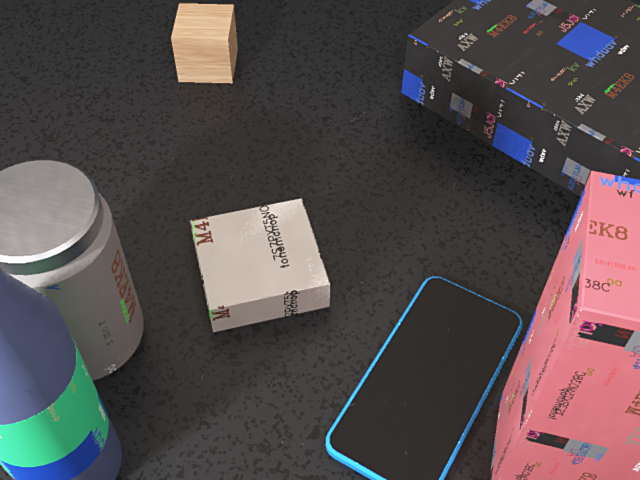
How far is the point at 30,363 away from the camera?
13.76 inches

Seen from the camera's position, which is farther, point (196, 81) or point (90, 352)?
point (196, 81)

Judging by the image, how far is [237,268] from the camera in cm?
52.8

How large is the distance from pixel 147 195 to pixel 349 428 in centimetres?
24.0

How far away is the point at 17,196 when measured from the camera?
1.409 ft

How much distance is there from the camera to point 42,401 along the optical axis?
366mm

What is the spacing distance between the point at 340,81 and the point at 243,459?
339mm

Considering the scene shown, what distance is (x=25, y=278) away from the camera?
41.7 cm

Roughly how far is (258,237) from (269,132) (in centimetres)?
13.1

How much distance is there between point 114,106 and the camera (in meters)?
0.662

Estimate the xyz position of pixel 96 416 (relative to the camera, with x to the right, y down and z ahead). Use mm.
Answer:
(-117, 92, 422)

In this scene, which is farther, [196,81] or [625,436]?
[196,81]

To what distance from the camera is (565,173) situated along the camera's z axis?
23.59 inches

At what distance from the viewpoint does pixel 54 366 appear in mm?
361

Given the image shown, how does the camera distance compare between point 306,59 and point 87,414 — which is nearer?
point 87,414

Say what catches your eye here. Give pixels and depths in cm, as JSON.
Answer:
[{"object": "jar", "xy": [71, 258], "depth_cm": 41.8}, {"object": "phone", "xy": [425, 385], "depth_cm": 49.9}]

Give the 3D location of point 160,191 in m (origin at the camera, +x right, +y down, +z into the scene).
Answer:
(-0.120, -0.036, 0.605)

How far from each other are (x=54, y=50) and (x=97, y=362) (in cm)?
33.6
